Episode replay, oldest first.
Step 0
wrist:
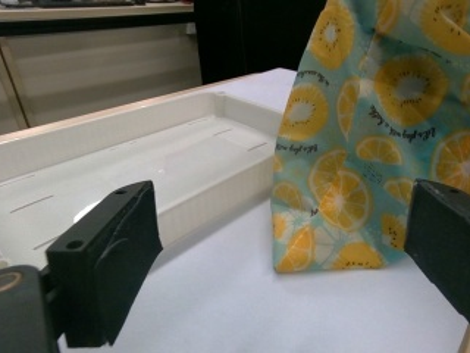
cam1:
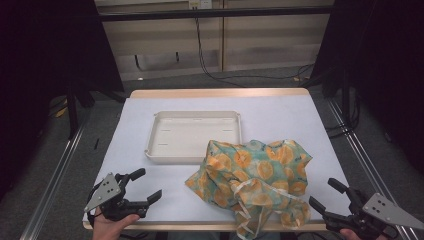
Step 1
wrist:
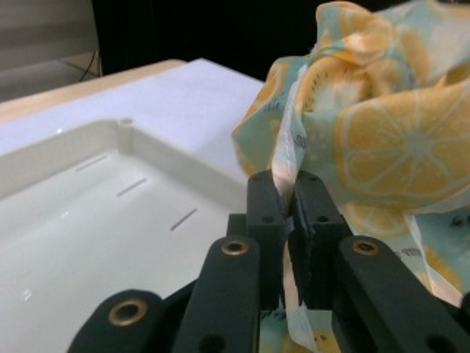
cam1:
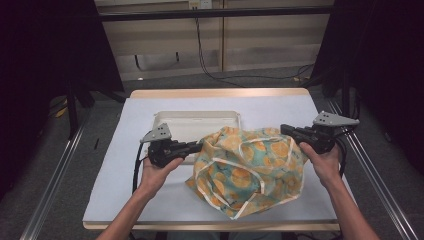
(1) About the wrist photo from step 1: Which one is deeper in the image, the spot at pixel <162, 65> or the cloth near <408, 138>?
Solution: Farther: the spot at pixel <162, 65>
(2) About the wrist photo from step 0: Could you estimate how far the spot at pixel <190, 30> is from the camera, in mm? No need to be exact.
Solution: Estimated at 1861 mm.
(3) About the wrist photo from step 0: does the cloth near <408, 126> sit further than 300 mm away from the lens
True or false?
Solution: false
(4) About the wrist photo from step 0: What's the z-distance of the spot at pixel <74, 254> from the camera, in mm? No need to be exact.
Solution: The depth is 64 mm.
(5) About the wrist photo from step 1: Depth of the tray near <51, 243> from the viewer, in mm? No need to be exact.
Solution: That's 245 mm.
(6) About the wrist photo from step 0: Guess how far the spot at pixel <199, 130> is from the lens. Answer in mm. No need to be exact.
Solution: I'd say 436 mm.
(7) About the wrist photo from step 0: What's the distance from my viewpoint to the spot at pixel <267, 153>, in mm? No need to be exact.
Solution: 374 mm from the camera.
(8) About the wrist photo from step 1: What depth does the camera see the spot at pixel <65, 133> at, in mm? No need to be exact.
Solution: Estimated at 302 mm.
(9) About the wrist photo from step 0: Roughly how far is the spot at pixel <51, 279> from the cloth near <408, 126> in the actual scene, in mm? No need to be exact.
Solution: My estimate is 207 mm.
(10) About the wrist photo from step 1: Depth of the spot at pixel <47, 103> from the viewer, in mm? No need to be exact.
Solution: 440 mm, roughly.
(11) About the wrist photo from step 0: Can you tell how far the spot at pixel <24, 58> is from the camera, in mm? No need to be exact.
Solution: 1343 mm from the camera.
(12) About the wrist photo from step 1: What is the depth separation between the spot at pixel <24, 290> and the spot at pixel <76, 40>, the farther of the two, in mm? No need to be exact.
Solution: The spot at pixel <76, 40> sits 1464 mm further back.
